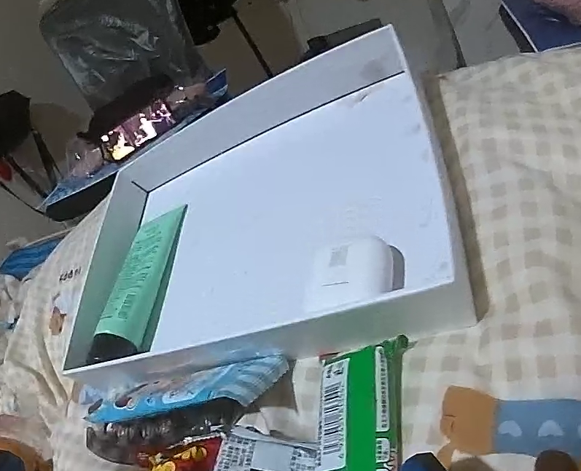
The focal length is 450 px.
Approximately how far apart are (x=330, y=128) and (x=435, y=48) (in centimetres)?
149.4

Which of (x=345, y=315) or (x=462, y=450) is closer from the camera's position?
(x=462, y=450)

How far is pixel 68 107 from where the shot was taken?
1716 millimetres

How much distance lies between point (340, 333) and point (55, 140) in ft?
5.920

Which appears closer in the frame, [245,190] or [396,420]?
[396,420]

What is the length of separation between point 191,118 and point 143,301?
2.318 feet

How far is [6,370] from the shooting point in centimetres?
40.0

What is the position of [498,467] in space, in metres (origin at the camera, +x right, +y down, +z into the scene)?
(0.066, 0.065, 0.112)

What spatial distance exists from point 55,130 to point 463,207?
1.829m

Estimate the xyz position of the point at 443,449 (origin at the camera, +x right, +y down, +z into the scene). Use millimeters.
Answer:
(52, 66, 128)

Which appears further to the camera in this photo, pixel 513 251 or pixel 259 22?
pixel 259 22

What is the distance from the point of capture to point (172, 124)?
906 millimetres

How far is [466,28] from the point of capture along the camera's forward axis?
1.045 meters

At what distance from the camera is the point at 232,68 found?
1711 mm

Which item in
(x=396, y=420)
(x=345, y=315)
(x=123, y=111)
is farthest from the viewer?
(x=123, y=111)

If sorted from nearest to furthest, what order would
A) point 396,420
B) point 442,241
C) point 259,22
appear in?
point 396,420, point 442,241, point 259,22

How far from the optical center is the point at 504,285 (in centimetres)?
15.7

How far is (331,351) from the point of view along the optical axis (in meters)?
0.197

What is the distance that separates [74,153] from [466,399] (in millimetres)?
960

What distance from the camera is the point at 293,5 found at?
64.60 inches

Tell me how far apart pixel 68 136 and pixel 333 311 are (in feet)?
6.040

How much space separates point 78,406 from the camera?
11.76 inches

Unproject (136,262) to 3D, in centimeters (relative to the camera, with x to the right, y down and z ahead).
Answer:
(-11.3, 1.8, 31.9)
